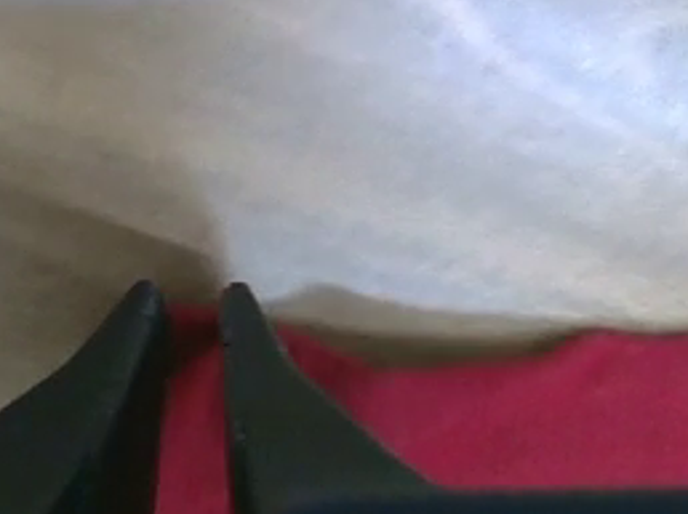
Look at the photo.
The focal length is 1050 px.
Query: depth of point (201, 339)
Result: Around 15.5 centimetres
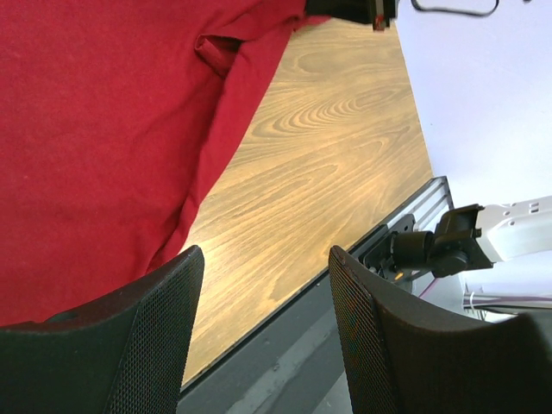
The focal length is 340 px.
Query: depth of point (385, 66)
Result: Around 62.6 centimetres
